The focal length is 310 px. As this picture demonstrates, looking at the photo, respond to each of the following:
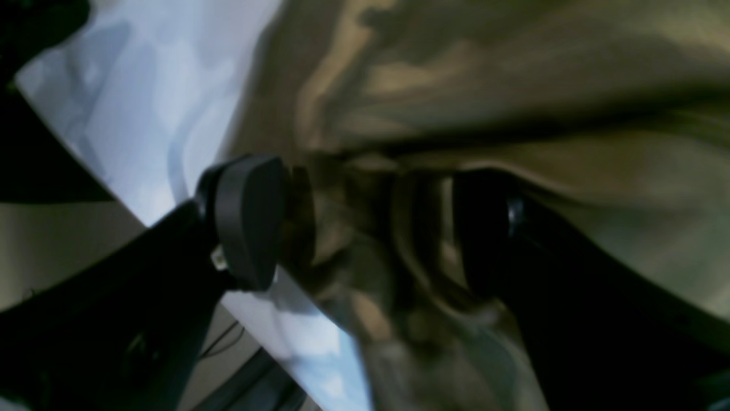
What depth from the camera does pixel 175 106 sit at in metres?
0.207

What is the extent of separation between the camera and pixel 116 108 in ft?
0.739

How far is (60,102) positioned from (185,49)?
0.135m

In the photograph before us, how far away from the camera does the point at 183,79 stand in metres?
0.202

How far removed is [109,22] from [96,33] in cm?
1.6

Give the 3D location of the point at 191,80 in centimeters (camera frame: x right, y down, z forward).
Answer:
(-11.2, -8.0, 20.0)

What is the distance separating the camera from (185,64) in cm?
20.0

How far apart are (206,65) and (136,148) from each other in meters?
0.086

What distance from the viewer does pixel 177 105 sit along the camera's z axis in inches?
8.15

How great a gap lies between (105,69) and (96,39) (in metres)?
0.022

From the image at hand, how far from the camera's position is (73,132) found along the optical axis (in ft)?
0.800

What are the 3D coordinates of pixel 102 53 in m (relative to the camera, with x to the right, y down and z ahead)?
(-0.189, -0.109, 0.222)

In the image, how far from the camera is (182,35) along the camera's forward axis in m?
0.198

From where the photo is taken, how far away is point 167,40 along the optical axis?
202 mm
